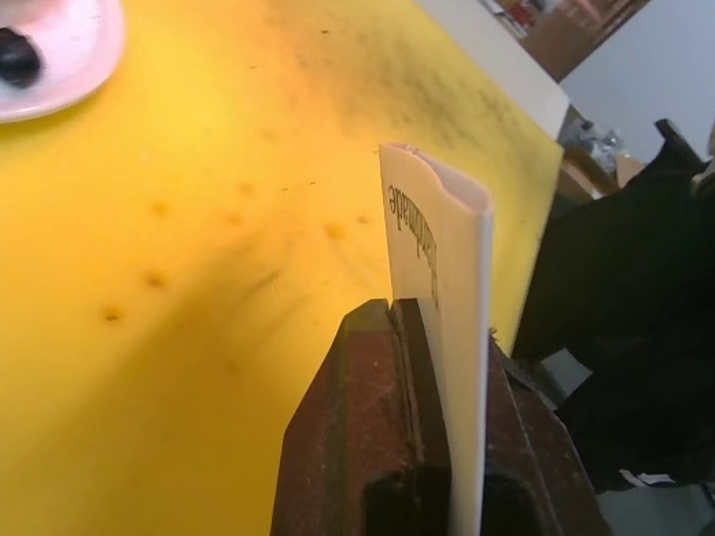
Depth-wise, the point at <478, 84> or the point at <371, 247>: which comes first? The point at <371, 247>.
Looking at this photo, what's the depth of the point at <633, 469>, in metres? Approx. 0.806 metres.
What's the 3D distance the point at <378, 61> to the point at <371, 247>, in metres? Approx. 0.137 metres.
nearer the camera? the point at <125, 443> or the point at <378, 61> The point at <125, 443>.
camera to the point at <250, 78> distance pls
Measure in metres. Approx. 0.209 metres.
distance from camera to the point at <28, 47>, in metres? Approx. 0.129 metres.
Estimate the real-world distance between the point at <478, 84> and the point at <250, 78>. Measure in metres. Approx. 0.208 metres.
